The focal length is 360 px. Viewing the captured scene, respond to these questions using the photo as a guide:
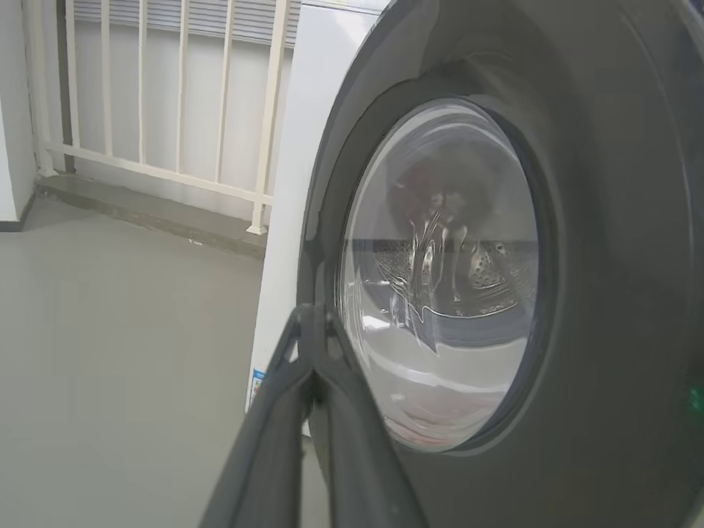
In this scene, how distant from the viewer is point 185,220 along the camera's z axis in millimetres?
1309

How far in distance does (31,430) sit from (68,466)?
0.101 metres

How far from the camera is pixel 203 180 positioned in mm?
1320

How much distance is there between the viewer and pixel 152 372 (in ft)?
2.263

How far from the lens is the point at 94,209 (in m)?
1.249

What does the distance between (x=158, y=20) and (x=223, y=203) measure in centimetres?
67.0

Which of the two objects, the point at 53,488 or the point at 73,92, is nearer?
the point at 53,488

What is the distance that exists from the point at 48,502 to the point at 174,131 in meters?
1.256

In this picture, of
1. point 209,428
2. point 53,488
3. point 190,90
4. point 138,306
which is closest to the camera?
point 53,488

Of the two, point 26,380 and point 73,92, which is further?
point 73,92

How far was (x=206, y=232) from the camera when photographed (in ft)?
4.159

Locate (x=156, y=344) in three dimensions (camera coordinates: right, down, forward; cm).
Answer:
(-44.3, 18.3, 76.1)

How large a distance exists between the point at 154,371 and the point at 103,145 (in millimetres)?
1144

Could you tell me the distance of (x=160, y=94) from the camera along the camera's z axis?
127.6 centimetres

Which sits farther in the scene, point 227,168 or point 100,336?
point 227,168

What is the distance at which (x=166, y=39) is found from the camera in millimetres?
1207

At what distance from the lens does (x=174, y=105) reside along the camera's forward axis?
128.5 cm

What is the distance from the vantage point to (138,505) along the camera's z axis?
0.474 metres

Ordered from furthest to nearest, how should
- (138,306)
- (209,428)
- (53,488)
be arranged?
1. (138,306)
2. (209,428)
3. (53,488)

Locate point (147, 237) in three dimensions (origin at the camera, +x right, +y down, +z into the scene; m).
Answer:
(-0.726, -0.097, 1.206)

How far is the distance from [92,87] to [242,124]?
2.030 ft

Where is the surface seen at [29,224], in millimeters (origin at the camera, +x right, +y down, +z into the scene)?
(-1051, -135, 1045)

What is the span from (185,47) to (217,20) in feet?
0.471
